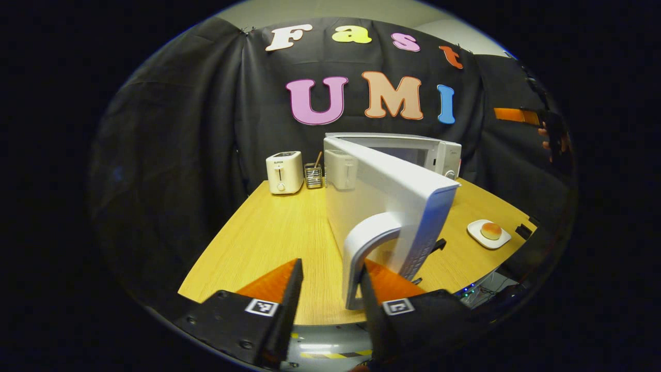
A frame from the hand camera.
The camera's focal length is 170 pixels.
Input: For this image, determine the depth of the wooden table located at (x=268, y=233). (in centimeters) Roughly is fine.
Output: The wooden table located at (x=268, y=233) has a depth from the camera of 38cm.
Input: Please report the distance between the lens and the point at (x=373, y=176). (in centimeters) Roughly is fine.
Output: The estimated depth of the point at (x=373, y=176) from the camera is 14cm.
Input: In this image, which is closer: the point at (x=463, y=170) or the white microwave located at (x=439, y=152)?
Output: Between the point at (x=463, y=170) and the white microwave located at (x=439, y=152), the one that comes first in depth is the white microwave located at (x=439, y=152).
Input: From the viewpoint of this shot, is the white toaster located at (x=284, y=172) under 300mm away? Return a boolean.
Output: False
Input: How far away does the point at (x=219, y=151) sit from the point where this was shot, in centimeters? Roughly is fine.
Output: The z-distance from the camera to the point at (x=219, y=151) is 61cm.
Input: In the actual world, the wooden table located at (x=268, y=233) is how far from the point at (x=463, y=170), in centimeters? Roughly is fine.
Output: The distance separating the wooden table located at (x=268, y=233) and the point at (x=463, y=170) is roughly 122cm.
